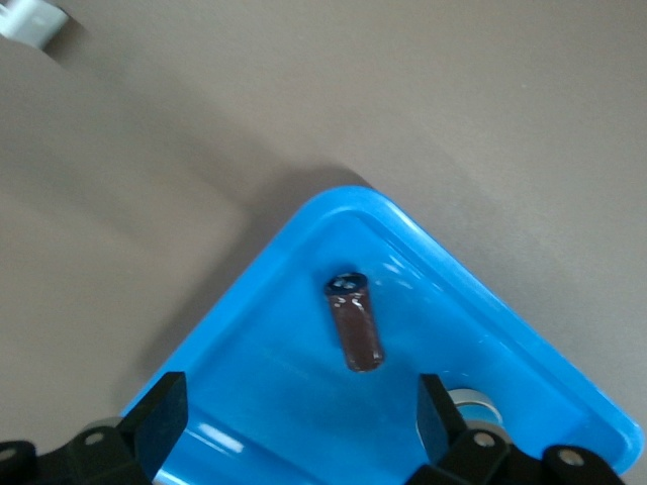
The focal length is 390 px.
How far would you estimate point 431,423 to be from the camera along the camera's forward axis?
13.0 cm

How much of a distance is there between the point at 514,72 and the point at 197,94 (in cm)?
18.3

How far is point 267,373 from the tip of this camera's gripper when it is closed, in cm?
13.3

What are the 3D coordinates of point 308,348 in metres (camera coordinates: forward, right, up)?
(0.284, -0.013, -0.073)

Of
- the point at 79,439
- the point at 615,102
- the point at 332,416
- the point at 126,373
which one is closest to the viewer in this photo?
the point at 79,439

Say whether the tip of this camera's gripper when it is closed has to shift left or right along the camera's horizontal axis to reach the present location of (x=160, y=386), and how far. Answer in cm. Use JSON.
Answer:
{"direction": "left", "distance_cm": 4.8}

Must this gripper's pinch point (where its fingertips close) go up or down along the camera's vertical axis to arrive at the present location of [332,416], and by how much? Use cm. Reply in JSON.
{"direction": "down", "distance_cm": 7.2}

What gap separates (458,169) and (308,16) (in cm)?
12.4

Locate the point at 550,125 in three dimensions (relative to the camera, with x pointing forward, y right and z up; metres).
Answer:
(0.237, 0.137, 0.074)

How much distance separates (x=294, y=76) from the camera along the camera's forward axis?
221 millimetres

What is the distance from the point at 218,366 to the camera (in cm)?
28.5

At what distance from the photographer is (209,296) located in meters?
0.267

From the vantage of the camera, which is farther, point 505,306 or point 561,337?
point 561,337

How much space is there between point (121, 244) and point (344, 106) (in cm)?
16.5

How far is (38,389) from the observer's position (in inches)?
11.35

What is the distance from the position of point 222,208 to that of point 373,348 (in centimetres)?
13.2

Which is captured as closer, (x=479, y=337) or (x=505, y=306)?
(x=505, y=306)

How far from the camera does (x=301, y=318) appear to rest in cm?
27.5

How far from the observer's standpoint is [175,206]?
24.4 centimetres

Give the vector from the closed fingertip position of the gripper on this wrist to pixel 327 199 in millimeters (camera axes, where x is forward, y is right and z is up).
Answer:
(50, 10, 88)

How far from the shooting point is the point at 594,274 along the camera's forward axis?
0.275m

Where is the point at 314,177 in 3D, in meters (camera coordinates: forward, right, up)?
(0.242, -0.007, 0.043)

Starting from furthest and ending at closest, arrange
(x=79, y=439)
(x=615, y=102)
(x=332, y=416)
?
(x=332, y=416) > (x=615, y=102) > (x=79, y=439)

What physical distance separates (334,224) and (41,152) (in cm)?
17.9

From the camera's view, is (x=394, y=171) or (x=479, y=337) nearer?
(x=394, y=171)

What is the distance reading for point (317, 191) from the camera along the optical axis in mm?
245

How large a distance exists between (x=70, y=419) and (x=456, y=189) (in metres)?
0.331
